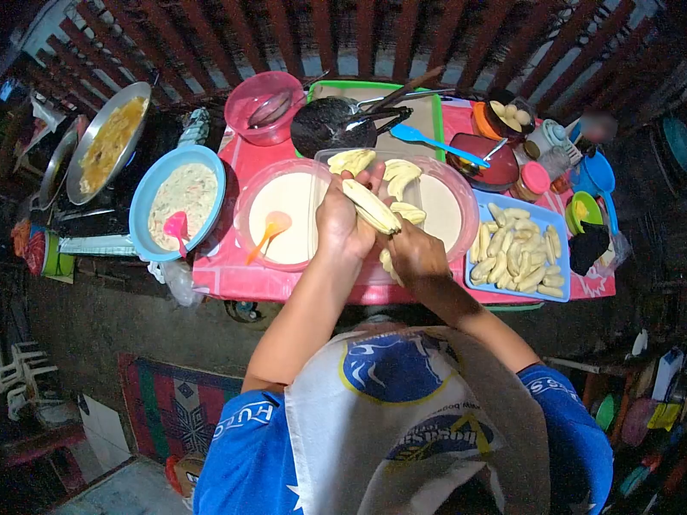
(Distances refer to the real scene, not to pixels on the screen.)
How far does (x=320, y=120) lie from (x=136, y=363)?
1.83m

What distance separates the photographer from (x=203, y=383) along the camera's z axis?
1284 millimetres

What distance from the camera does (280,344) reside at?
29.3cm

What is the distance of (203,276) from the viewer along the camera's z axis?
0.56 m

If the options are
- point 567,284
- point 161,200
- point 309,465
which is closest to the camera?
point 309,465

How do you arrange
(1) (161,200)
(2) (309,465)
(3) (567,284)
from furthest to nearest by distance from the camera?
(1) (161,200) > (3) (567,284) > (2) (309,465)

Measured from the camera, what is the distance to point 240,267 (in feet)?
1.89

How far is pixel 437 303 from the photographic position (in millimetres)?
306

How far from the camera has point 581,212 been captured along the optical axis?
1.798ft

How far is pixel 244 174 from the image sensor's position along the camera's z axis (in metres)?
0.64

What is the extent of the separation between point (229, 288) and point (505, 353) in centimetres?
56.4

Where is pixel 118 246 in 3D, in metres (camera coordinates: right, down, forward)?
(-0.733, -0.035, 0.627)

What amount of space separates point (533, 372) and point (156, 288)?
175.7 centimetres

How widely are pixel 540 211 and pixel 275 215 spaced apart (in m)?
0.68

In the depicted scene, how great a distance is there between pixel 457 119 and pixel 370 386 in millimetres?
723

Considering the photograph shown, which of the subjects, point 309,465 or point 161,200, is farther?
point 161,200

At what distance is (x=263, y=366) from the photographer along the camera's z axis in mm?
300

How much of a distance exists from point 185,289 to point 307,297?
0.48m

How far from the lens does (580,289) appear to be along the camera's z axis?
52.7 cm

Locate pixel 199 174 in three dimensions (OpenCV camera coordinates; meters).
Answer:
(-0.364, -0.209, 0.575)

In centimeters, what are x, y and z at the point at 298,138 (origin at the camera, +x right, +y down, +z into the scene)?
(-11.3, -29.8, 61.0)

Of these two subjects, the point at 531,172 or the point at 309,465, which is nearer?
the point at 309,465
